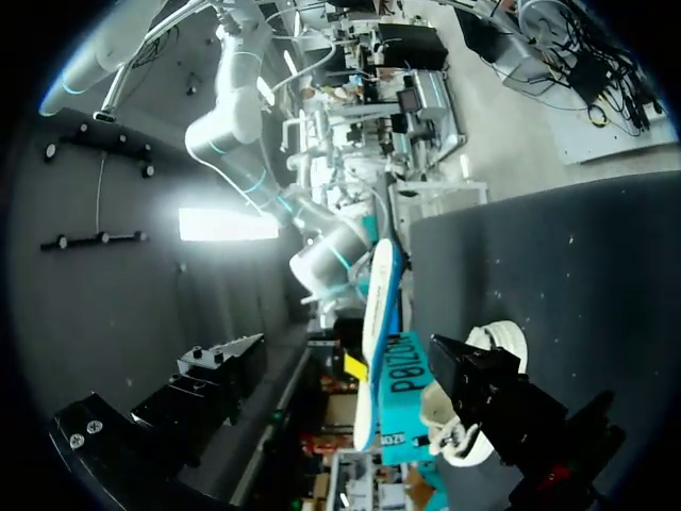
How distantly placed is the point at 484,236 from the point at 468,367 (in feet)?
0.844

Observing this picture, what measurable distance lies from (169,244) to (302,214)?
247.5cm

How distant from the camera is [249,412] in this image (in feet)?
9.269

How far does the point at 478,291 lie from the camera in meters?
0.296

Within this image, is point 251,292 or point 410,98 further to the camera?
point 251,292

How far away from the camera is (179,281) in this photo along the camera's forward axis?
7.354 feet

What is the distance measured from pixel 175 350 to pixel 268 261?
2.923 metres

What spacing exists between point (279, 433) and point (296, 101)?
6.571 meters

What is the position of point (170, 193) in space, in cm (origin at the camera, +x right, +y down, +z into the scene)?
(-212.1, -82.4, 202.0)

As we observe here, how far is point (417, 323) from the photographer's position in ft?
2.445

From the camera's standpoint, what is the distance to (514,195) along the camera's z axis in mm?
1001

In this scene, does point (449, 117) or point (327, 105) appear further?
point (327, 105)

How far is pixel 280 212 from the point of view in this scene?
65.8 centimetres

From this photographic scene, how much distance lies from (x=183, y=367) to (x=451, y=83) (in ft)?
7.195

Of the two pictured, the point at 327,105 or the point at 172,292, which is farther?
the point at 172,292

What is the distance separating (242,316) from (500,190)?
4075 millimetres

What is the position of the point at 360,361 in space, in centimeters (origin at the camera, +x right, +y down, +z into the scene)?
(1.5, 11.0, 23.0)

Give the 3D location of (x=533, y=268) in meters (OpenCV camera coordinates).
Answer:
(0.184, 0.007, 0.165)

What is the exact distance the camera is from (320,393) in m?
4.159

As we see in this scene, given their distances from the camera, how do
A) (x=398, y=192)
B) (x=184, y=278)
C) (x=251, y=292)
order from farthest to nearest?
(x=251, y=292) → (x=184, y=278) → (x=398, y=192)

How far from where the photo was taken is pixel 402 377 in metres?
0.540

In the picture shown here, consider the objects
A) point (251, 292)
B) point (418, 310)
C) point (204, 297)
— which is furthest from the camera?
point (251, 292)

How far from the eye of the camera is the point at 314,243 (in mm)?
478
